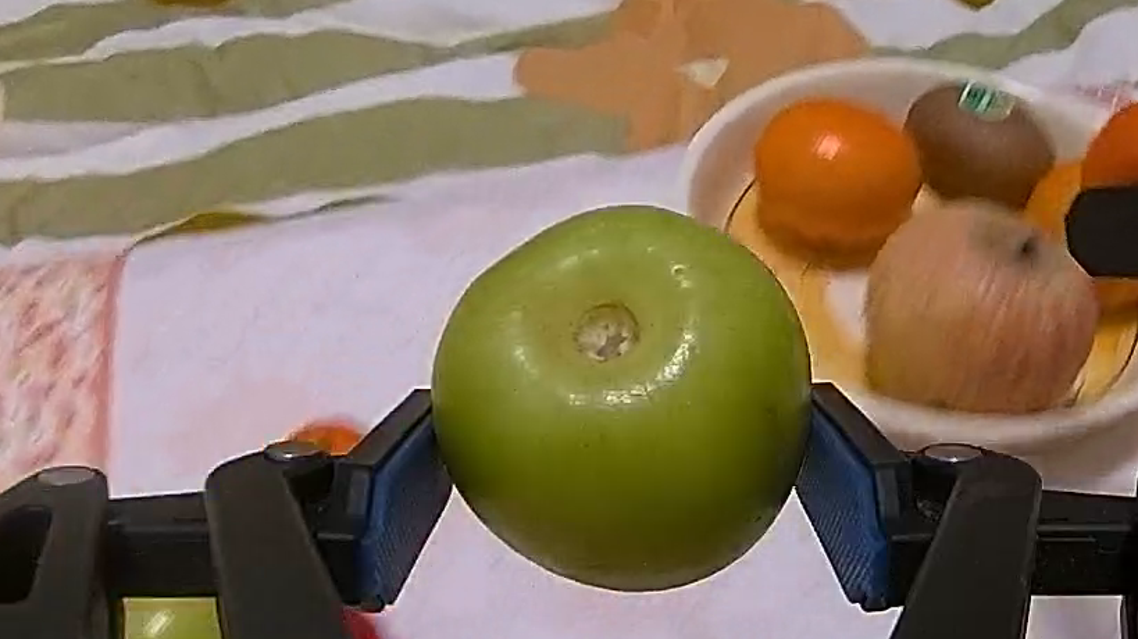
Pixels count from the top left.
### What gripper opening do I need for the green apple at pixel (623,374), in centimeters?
I'd put it at 4.9 cm.

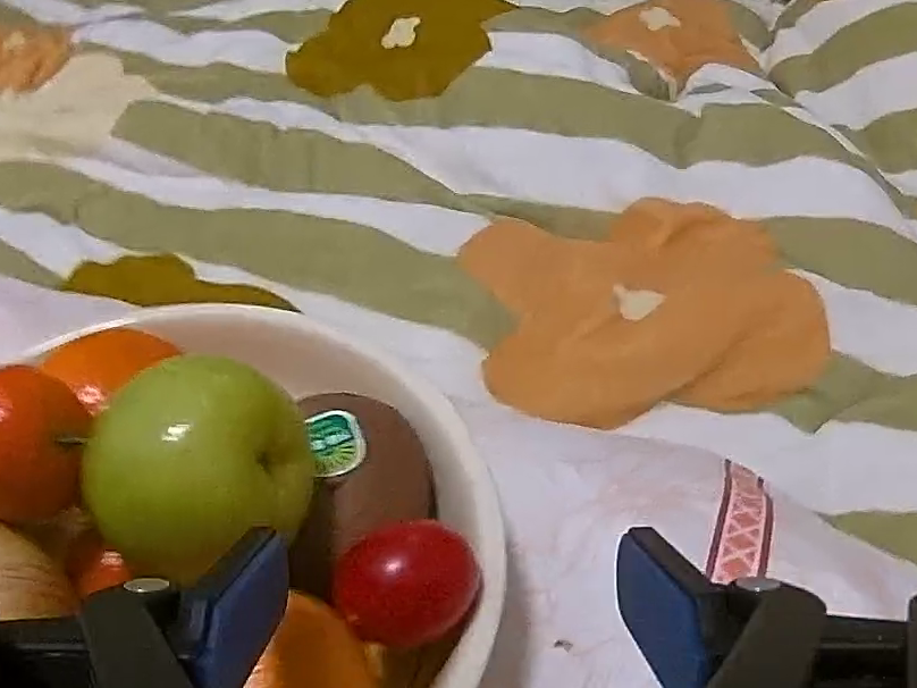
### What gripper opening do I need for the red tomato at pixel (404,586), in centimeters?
I'd put it at 3.3 cm.

